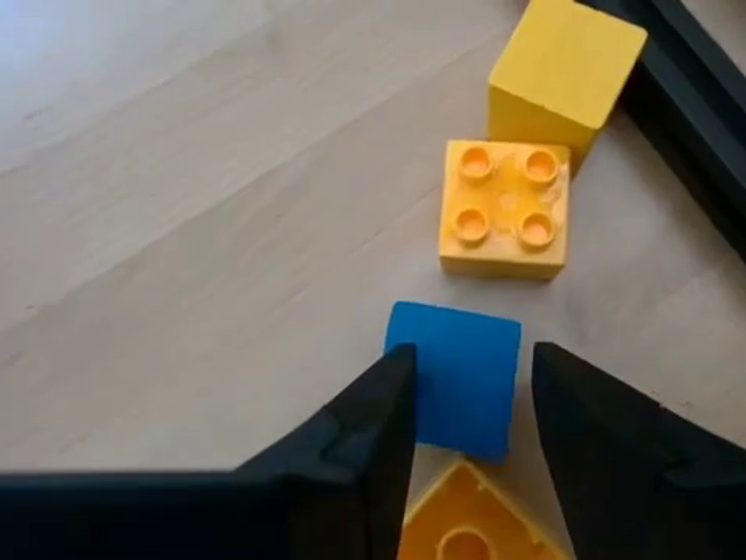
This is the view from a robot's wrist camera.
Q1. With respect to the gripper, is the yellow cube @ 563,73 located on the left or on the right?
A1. Right.

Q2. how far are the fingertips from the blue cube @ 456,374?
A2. 0.3 inches.

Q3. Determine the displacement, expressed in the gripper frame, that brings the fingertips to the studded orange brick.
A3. Right 0.3 inches, up 1.1 inches, forward 1.2 inches.

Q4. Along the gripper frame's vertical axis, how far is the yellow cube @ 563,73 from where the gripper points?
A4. Up 2.4 inches.

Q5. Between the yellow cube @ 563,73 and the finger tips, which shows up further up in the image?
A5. The yellow cube @ 563,73.

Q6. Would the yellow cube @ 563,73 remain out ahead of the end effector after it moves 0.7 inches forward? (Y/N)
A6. Y.

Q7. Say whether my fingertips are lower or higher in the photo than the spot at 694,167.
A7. Lower.

